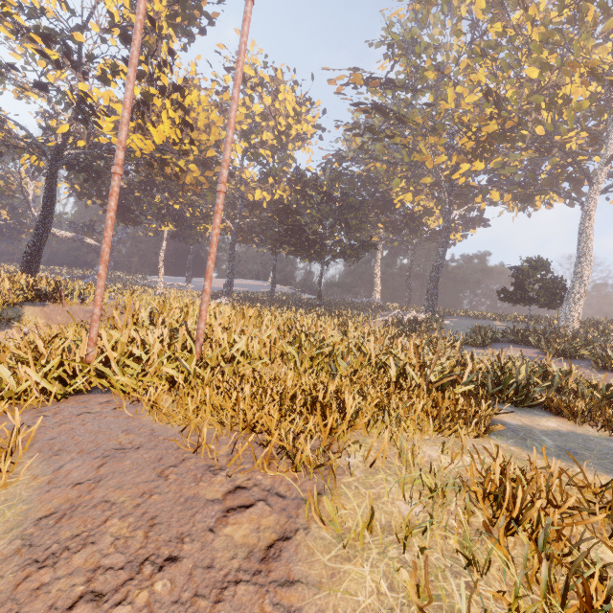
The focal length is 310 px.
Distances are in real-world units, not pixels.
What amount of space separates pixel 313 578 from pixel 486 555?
4.48ft

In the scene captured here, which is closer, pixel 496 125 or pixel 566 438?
pixel 566 438

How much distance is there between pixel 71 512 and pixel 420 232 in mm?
48259

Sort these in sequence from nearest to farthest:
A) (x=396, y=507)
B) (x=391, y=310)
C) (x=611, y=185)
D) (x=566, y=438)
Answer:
(x=396, y=507) → (x=566, y=438) → (x=611, y=185) → (x=391, y=310)

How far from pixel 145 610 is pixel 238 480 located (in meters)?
1.31

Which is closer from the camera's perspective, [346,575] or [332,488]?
[346,575]

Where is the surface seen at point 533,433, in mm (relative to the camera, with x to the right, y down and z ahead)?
(3978, 2219, 5359)

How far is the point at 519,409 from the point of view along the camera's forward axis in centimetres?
698

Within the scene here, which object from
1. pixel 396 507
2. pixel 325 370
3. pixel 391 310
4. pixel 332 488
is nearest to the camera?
pixel 396 507

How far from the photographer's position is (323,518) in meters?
2.60

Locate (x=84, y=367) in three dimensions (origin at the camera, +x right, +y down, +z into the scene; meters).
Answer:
(-4.37, 1.20, 6.04)

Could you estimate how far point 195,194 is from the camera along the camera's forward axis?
47.7 metres

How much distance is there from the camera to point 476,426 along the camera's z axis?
4734 millimetres

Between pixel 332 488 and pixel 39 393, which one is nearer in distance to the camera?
pixel 332 488

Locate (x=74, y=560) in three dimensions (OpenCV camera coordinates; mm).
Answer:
(-1705, 1867, 2250)

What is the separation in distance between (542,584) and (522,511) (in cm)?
96

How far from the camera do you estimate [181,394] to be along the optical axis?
15.9 ft

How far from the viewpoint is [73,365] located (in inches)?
237

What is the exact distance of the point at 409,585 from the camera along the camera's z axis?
201 cm

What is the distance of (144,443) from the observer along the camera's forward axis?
380 centimetres

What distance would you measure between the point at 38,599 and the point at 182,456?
1.64m

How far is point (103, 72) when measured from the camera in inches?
804

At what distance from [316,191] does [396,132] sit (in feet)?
41.7
